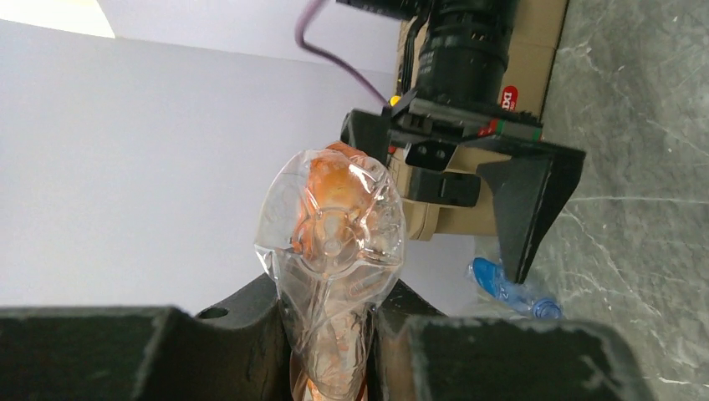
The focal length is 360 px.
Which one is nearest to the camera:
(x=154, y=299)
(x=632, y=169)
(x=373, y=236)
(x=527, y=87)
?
(x=373, y=236)

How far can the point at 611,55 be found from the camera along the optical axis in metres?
0.440

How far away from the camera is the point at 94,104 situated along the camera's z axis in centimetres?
77.5

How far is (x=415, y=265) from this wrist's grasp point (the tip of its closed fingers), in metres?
0.636

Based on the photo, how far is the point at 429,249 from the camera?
2.536ft

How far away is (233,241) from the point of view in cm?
73.8

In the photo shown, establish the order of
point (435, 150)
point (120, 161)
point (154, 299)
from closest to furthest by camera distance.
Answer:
point (435, 150)
point (154, 299)
point (120, 161)

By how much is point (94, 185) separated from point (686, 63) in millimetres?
937

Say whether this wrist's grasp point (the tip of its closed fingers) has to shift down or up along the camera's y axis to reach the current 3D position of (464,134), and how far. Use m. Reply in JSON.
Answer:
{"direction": "up", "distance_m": 0.064}

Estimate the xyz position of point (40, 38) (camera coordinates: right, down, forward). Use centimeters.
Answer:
(-70.0, -36.9, 79.9)

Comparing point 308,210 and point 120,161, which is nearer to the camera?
point 308,210

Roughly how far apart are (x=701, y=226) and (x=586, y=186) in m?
0.150

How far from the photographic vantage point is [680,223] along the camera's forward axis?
33.4cm

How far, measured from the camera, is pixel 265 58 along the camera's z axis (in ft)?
2.848

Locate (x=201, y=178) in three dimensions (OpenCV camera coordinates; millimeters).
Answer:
(-324, -52, 764)

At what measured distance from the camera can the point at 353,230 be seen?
0.098 metres

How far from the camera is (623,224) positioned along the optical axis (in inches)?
15.65

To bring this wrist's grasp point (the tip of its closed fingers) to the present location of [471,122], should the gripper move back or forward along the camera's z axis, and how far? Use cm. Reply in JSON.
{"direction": "forward", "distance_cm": 6.0}

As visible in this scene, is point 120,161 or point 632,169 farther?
point 120,161

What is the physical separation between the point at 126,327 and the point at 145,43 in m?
0.999

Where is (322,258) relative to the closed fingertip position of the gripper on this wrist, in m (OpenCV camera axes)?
(-0.002, -0.003, -0.055)

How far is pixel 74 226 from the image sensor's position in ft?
2.310

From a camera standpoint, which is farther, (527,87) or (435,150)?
(527,87)

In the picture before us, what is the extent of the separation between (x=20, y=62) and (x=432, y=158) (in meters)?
0.949

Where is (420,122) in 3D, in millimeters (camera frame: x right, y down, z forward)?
(46, -55, 248)

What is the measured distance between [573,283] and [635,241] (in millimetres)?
107

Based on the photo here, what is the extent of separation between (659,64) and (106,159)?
0.915 meters
